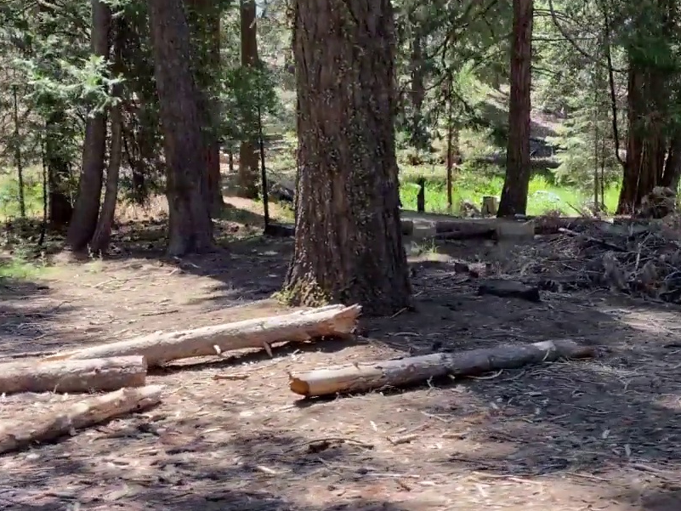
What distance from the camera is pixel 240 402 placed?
6.57 meters

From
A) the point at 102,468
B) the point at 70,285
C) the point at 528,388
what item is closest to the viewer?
the point at 102,468

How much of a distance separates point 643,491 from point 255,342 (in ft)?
12.3

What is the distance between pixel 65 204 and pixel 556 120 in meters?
34.0

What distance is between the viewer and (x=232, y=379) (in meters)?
7.11

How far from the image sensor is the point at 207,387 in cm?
697

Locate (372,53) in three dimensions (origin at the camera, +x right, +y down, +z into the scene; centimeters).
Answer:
(29, -179, 822)

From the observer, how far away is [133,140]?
16.6 m

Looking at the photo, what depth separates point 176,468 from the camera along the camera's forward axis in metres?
5.33

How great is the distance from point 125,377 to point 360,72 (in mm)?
3380

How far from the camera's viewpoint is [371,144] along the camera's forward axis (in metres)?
8.28

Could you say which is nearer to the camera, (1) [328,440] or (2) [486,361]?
(1) [328,440]

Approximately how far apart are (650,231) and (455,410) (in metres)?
5.94

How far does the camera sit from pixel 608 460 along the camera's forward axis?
5130 millimetres

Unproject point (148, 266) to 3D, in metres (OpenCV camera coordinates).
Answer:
(-2.91, 0.17, 14.05)

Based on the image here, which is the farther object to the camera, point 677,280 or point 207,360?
point 677,280

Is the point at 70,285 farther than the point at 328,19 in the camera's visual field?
Yes

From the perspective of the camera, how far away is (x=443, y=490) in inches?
188

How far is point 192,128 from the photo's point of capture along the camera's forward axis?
14.4 metres

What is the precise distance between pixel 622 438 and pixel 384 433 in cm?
143

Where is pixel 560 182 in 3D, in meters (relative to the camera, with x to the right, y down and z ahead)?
(7.58, -2.52, 31.80)

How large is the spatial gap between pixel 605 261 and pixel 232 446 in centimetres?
619

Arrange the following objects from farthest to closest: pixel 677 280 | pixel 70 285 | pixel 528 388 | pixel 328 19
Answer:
pixel 70 285 → pixel 677 280 → pixel 328 19 → pixel 528 388
